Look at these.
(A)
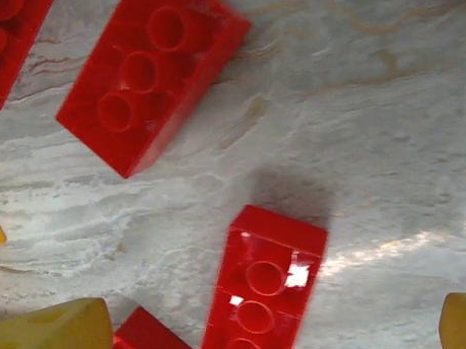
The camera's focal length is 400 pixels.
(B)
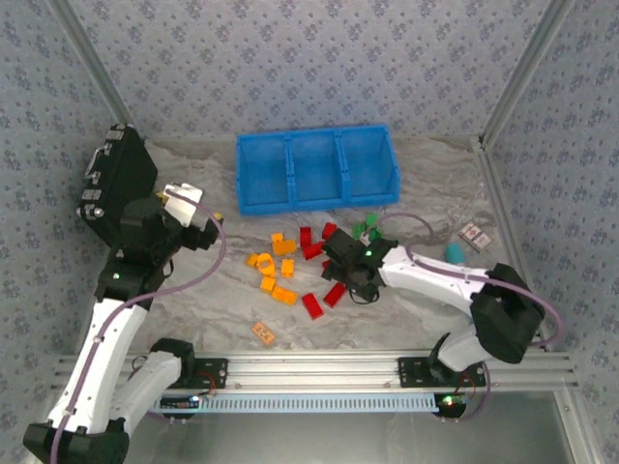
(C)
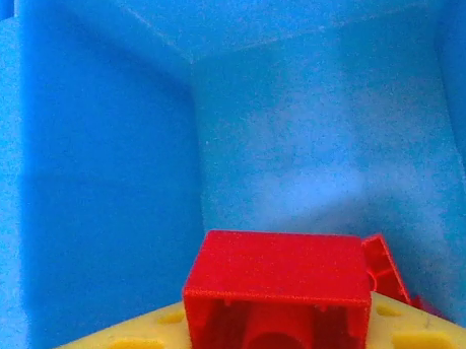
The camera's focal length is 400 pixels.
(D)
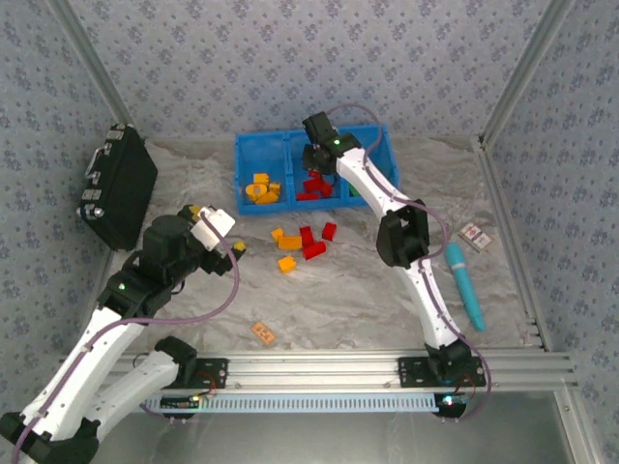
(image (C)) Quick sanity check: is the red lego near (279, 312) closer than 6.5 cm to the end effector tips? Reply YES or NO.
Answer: YES.
